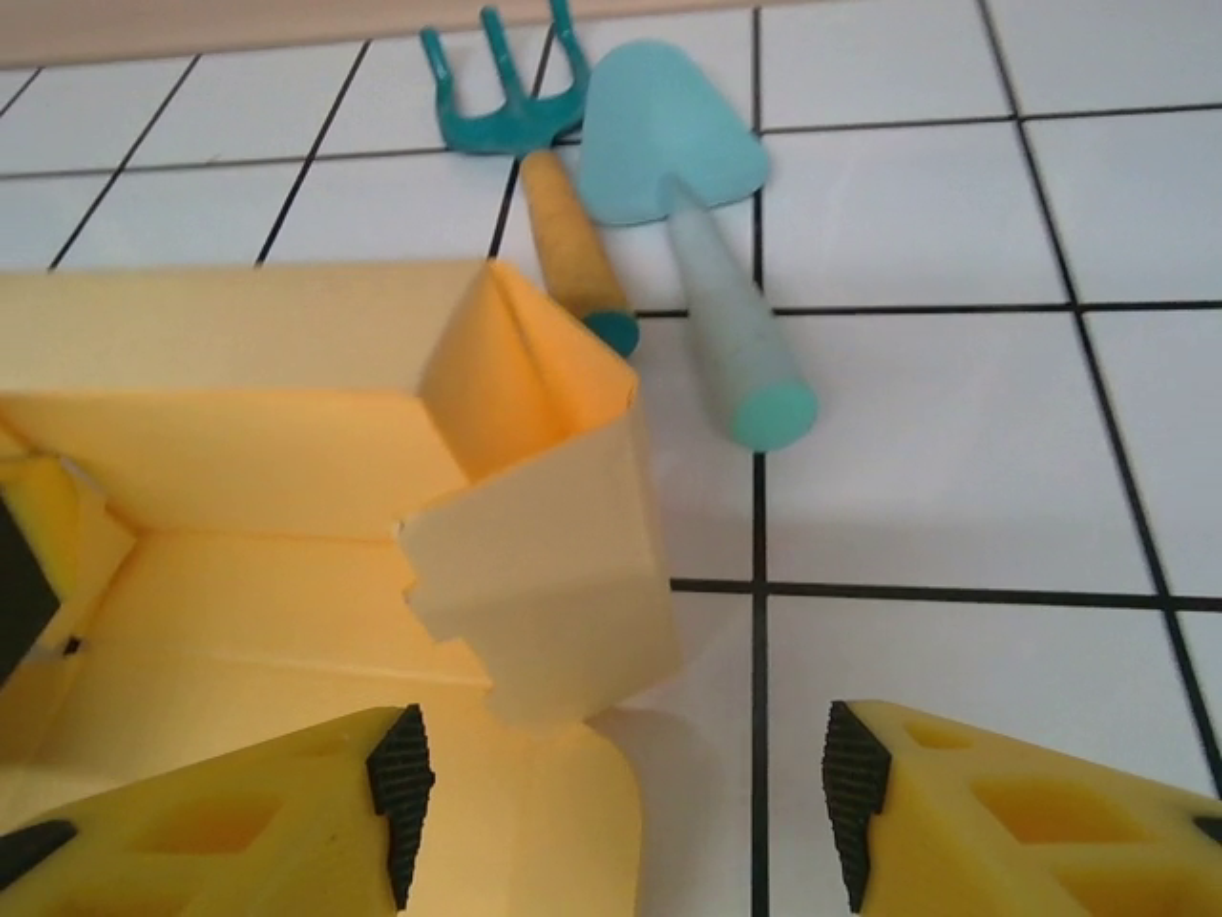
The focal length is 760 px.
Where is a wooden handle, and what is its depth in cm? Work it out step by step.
Pixel: (545, 191)
Edge pixels: (539, 253), (597, 228)
Span in pixels = √((597 − 539)² + (253 − 228)²) = 63 px
True span ≈ 2.2 cm
Distance from the camera = focal length × true span / span in pixels = 760 × 2.2 / 63 = 26.5 cm
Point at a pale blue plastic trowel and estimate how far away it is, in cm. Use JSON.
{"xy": [697, 251], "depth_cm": 24.3}
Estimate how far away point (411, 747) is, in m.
0.088
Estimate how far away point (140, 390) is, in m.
0.155
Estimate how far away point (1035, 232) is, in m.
0.258
